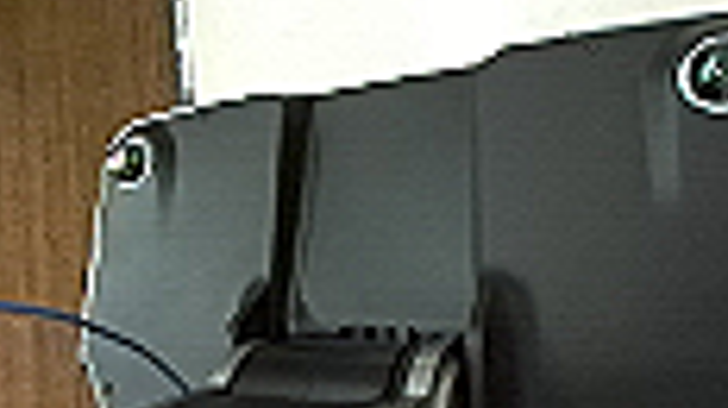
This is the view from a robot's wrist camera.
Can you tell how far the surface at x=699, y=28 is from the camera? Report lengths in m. 0.378
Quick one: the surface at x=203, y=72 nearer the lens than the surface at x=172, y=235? no
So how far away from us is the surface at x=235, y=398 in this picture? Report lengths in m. 0.342
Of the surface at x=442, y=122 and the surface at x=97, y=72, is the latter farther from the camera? yes
